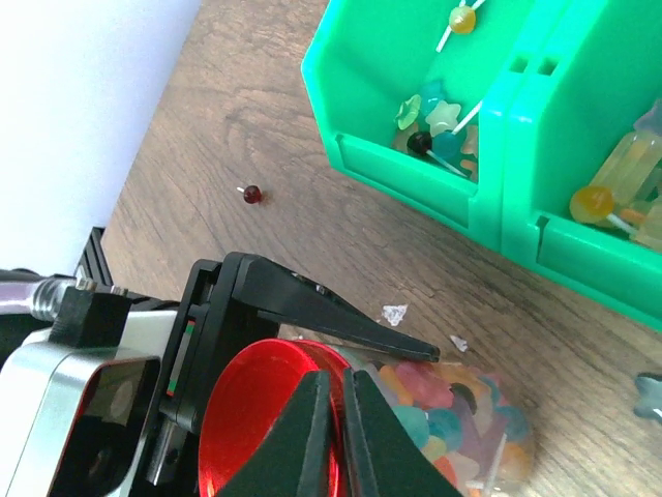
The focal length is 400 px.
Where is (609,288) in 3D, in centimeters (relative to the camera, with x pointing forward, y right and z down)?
(13.4, 9.4, 1.3)

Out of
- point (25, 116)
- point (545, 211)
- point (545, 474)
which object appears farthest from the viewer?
point (25, 116)

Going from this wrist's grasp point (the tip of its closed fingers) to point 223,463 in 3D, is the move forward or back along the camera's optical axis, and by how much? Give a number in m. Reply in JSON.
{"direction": "forward", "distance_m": 0.028}

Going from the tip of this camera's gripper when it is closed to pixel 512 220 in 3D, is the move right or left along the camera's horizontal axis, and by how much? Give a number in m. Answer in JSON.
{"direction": "right", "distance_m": 0.066}

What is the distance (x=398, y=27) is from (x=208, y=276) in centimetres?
16.9

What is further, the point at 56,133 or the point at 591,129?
the point at 56,133

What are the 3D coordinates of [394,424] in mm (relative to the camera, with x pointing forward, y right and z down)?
(66, 11, 29)

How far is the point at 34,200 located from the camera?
23.70 inches

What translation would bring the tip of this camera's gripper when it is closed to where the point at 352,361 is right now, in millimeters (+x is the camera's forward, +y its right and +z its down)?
(19, 5, -2)

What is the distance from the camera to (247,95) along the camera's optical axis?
399mm

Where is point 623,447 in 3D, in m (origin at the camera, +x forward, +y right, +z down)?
(0.153, 0.112, 0.076)

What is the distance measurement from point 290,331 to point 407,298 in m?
0.096

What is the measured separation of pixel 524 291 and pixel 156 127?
0.527 m

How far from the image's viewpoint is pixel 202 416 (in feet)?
0.491

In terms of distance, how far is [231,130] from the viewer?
1.339 ft

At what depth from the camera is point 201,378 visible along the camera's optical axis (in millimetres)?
153

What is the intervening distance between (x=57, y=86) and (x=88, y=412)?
1.949ft

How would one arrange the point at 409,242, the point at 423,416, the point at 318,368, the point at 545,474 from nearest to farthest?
the point at 318,368, the point at 423,416, the point at 545,474, the point at 409,242

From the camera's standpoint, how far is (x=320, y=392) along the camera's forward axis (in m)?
0.079

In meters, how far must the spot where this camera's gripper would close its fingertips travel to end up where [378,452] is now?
0.037

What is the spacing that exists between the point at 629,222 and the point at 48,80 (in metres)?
0.657

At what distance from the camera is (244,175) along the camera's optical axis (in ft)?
1.231

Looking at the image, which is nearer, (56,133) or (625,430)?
(625,430)

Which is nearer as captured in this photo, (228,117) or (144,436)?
(144,436)

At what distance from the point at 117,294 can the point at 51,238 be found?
648 mm

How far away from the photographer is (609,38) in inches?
4.82

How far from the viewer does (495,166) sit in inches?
5.54
